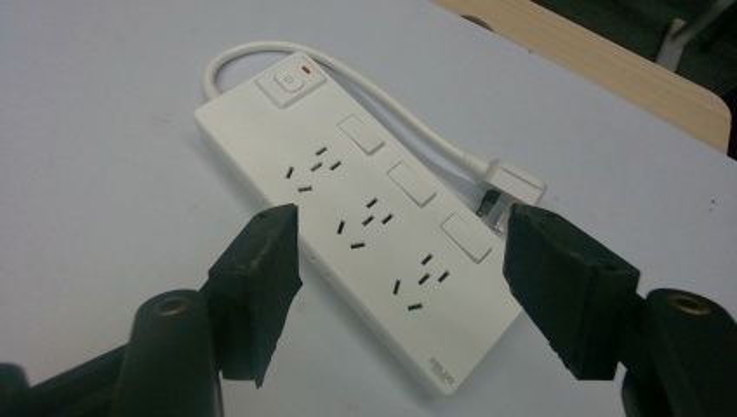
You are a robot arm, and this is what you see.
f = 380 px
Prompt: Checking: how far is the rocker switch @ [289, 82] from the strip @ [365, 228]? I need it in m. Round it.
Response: 0.11

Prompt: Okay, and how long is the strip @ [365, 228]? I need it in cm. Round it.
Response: 21

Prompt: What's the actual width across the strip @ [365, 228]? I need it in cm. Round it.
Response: 9

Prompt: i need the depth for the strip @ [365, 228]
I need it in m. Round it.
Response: 0.21

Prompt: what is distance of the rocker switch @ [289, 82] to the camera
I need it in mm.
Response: 240

